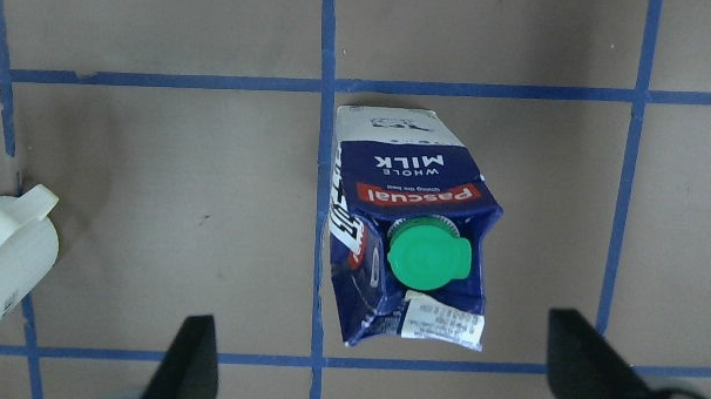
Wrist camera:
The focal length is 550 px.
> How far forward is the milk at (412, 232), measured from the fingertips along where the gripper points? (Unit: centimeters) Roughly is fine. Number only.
7
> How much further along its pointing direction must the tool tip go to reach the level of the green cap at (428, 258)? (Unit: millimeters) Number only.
74
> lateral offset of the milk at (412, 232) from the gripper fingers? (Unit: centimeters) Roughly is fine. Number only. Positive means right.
+2
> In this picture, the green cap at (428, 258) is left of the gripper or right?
right
